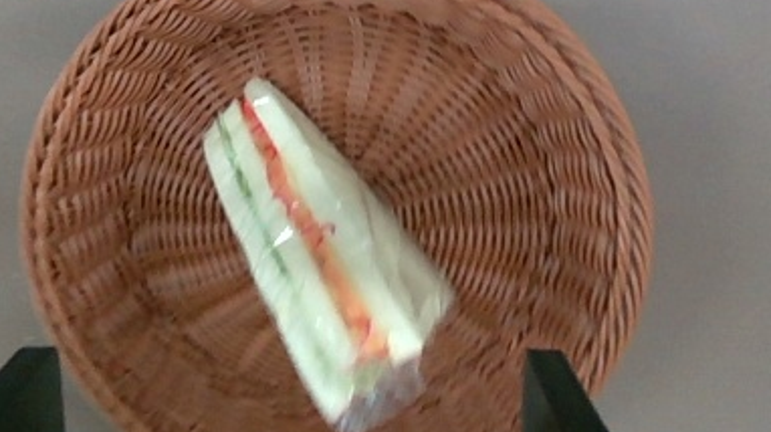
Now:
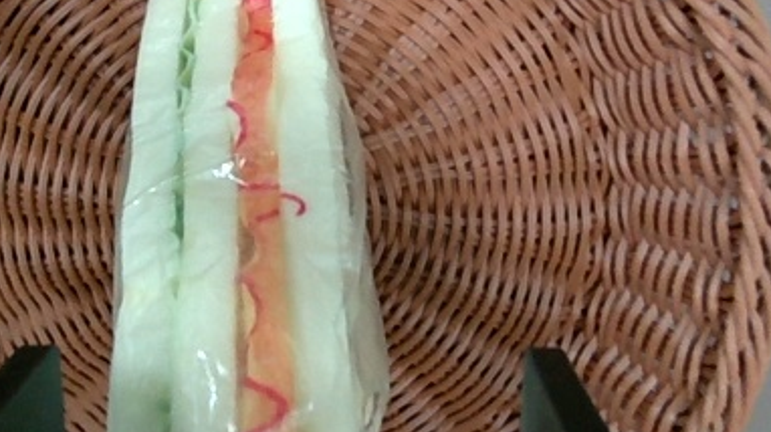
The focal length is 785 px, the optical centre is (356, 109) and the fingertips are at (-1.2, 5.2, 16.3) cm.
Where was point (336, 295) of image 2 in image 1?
[369, 261]
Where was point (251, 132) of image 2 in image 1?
[290, 203]
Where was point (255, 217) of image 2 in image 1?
[313, 245]
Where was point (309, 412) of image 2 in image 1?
[381, 320]
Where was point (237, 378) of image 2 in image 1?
[343, 322]
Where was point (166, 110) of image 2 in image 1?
[246, 215]
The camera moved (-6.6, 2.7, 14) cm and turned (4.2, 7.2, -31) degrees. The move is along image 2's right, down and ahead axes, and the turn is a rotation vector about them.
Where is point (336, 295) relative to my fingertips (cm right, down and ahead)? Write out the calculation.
Match in image 1: (369, 261)
Lens distortion: small
With the camera's turn undone = (369, 261) rotated by (-4.2, -7.2, 31) degrees = (176, 279)
Shift in x = 176 - 336 = -160 px
Pixels from centre = 176 - 356 = -180 px
Depth = (focal length * move right - pixels from centre * move ahead) / shift = (785 * (-6.6) - (-180) * 14) / (-160) = (-5181 - (-2520)) / (-160) = -2661 / (-160) = 16.6 cm
Right of the camera = (x - centre x) * depth / focal length = (336 - 356) * 16.6 / 785 = -0.4 cm
Down from the camera = (y - centre y) * depth / focal length = (295 - 109) * 16.6 / 785 = 3.9 cm
From the fingertips = (right, down, depth) - fingertips = (-0.4, 3.9, 16.6) - (-1.2, 5.2, 16.3) = (0.8, -1.3, 0.3) cm
If I closed now, would that point be between the fingertips? maybe
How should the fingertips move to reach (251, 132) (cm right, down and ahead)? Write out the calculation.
Match in image 1: (290, 203)
Lens distortion: small
With the camera's turn undone = (290, 203) rotated by (-4.2, -7.2, 31) degrees = (137, 186)
Shift in x = 137 - 251 = -114 px
Pixels from centre = 137 - 356 = -219 px
Depth = (focal length * move right - pixels from centre * move ahead) / shift = (785 * (-6.6) - (-219) * 14) / (-114) = (-5181 - (-3066)) / (-114) = -2115 / (-114) = 18.6 cm
Right of the camera = (x - centre x) * depth / focal length = (251 - 356) * 18.6 / 785 = -2.5 cm
Down from the camera = (y - centre y) * depth / focal length = (132 - 109) * 18.6 / 785 = 0.5 cm
From the fingertips = (right, down, depth) - fingertips = (-2.5, 0.5, 18.6) - (-1.2, 5.2, 16.3) = (-1.3, -4.7, 2.3) cm
If I closed now, would that point be between the fingertips? no
